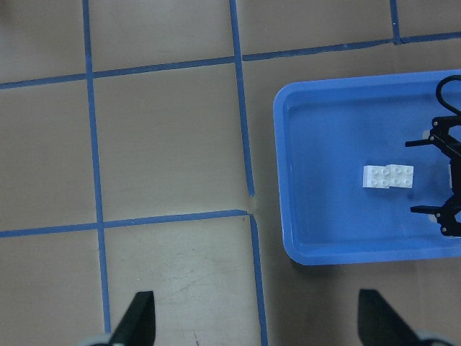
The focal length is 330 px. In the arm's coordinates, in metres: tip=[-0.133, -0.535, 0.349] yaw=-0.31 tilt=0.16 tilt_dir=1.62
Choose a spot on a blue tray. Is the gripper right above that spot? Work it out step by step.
Blue tray: pixel (338, 126)
Going straight down, the gripper lands at: (254, 221)
Gap right in the image: about 0.132 m
Gap up in the image: about 0.145 m
Image right, in the arm's axes = (cos(yaw), sin(yaw)) = (cos(-0.31), sin(-0.31)) = (0.952, -0.305)
Image up, in the arm's axes = (-sin(yaw), cos(yaw)) = (0.305, 0.952)
Move = gap right * image right + gap up * image up = 0.132 * (0.952, -0.305) + 0.145 * (0.305, 0.952) = (0.170, 0.098) m
Goal = tip + move = (-0.133, -0.535) + (0.170, 0.098) = (0.037, -0.437) m
Length of the move = sqrt(0.170^2 + 0.098^2) = 0.196 m
Lined up (within 0.02 m)? 0.196 >= 0.02, so no
